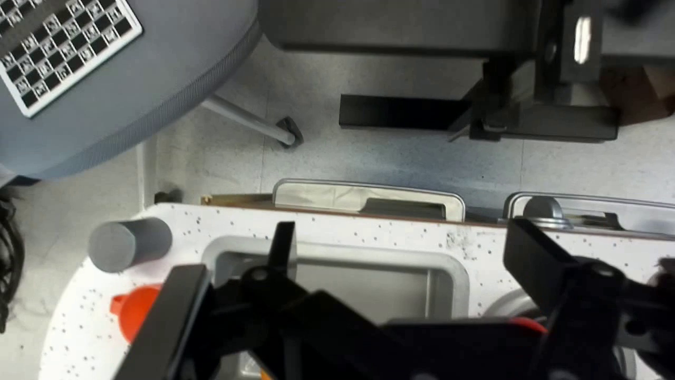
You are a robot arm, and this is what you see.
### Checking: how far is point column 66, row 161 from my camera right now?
About 51.0 cm.

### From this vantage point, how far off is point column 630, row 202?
About 43.9 cm.

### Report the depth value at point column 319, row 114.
About 93.5 cm.

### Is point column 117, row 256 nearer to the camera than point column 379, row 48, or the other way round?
Point column 379, row 48.

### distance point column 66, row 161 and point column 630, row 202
About 69.4 cm.

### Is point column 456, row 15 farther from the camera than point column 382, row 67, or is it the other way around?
Point column 382, row 67.

